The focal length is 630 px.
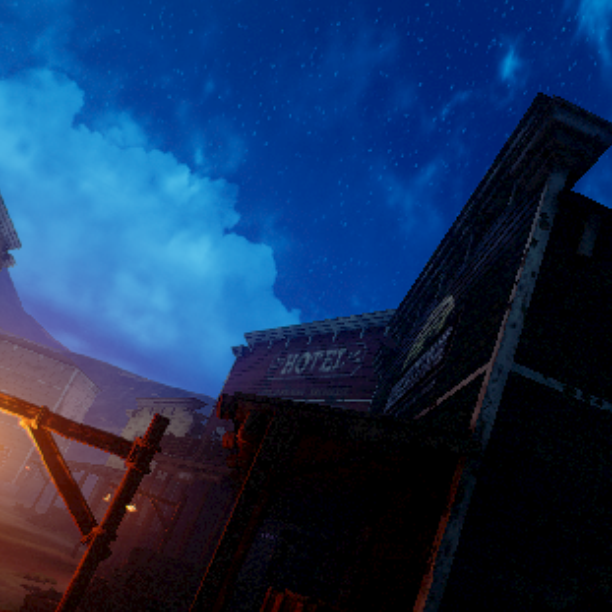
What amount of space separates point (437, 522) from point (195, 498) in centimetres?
2666

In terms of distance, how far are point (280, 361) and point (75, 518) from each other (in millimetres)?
25660

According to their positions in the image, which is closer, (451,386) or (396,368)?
(451,386)

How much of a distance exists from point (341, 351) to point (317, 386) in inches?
72.8

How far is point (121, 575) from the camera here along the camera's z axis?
15.5m

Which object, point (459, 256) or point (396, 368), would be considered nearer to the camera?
point (459, 256)

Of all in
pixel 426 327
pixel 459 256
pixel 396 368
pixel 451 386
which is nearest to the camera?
pixel 451 386

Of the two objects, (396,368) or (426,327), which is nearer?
(426,327)

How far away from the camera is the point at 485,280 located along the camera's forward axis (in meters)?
8.43

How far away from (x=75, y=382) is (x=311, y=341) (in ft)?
109

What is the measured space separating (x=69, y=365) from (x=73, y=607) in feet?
174

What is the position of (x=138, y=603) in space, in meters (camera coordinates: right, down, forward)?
(-3.60, 6.65, 14.34)

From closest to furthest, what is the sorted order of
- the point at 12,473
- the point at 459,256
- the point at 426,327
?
1. the point at 459,256
2. the point at 426,327
3. the point at 12,473

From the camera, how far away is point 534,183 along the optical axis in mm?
7594

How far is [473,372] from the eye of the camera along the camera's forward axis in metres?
6.95

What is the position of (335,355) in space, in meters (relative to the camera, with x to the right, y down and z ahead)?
(1.48, 2.21, 27.70)

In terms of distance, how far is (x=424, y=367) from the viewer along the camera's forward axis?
34.3ft

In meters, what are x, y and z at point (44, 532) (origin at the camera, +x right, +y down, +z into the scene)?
(-12.60, 11.34, 33.02)

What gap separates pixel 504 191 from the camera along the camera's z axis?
9.20 meters

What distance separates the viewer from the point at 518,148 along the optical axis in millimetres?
7833

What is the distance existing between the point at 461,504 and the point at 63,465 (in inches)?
143

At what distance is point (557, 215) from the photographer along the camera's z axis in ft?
22.6

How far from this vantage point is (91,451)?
7890cm
